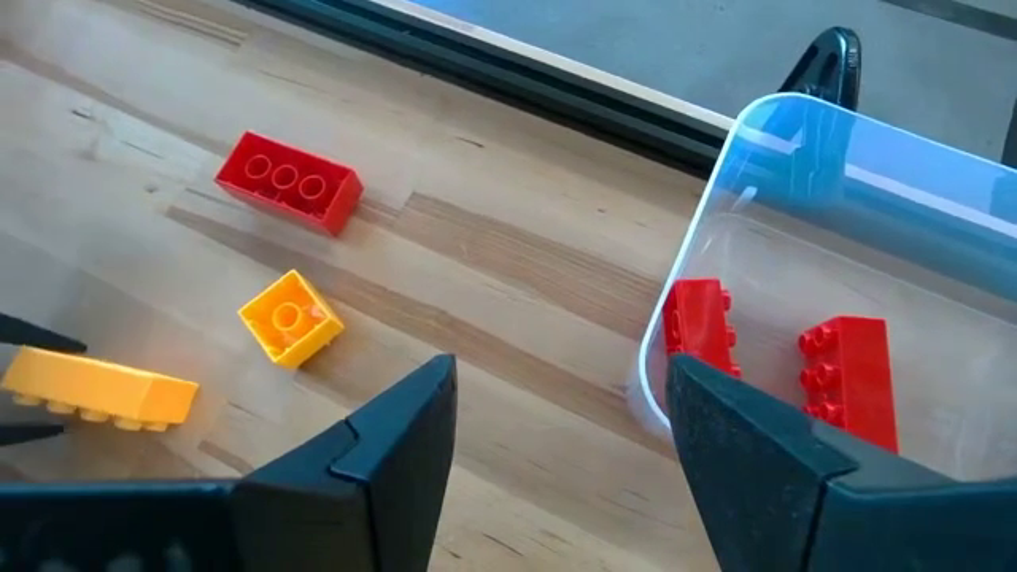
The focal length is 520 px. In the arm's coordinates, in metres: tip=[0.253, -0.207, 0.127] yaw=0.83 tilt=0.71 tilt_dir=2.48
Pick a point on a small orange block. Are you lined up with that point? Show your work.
Small orange block: pixel (291, 320)
Where the gripper would land, going straight down: (560, 430)
Offset right in the image ≈ -0.123 m
Offset up in the image ≈ 0.047 m
Image right, in the arm's axes = (cos(yaw), sin(yaw)) = (cos(0.83), sin(0.83)) = (0.675, 0.738)
Image up, in the arm's axes = (-sin(yaw), cos(yaw)) = (-0.738, 0.675)
Move = offset right × image right + offset up × image up = -0.123 × (0.675, 0.738) + 0.047 × (-0.738, 0.675) = (-0.118, -0.059) m
New position = tip + move = (0.253, -0.207) + (-0.118, -0.059) = (0.135, -0.266) m
Length of the move = √((-0.118)² + (-0.059)²) = 0.132 m
Lined up (within 0.02 m)? 0.132 ≥ 0.02, so no
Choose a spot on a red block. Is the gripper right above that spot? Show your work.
Red block: pixel (302, 188)
Where the gripper would land, going straight down: (560, 430)
Offset right in the image ≈ -0.125 m
Offset up in the image ≈ 0.115 m
Image right, in the arm's axes = (cos(yaw), sin(yaw)) = (cos(0.83), sin(0.83)) = (0.675, 0.738)
Image up, in the arm's axes = (-sin(yaw), cos(yaw)) = (-0.738, 0.675)
Move = offset right × image right + offset up × image up = -0.125 × (0.675, 0.738) + 0.115 × (-0.738, 0.675) = (-0.169, -0.015) m
New position = tip + move = (0.253, -0.207) + (-0.169, -0.015) = (0.084, -0.222) m
Length of the move = √((-0.169)² + (-0.015)²) = 0.170 m
Lined up (within 0.02 m)? 0.170 ≥ 0.02, so no
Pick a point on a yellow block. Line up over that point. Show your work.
Yellow block: pixel (97, 388)
Where the gripper would land, going straight down: (560, 430)
Offset right in the image ≈ -0.199 m
Offset up in the image ≈ 0.015 m
Image right, in the arm's axes = (cos(yaw), sin(yaw)) = (cos(0.83), sin(0.83)) = (0.675, 0.738)
Image up, in the arm's axes = (-sin(yaw), cos(yaw)) = (-0.738, 0.675)
Move = offset right × image right + offset up × image up = -0.199 × (0.675, 0.738) + 0.015 × (-0.738, 0.675) = (-0.145, -0.137) m
New position = tip + move = (0.253, -0.207) + (-0.145, -0.137) = (0.108, -0.344) m
Length of the move = √((-0.145)² + (-0.137)²) = 0.199 m
Lined up already (within 0.02 m)? 0.199 ≥ 0.02, so no
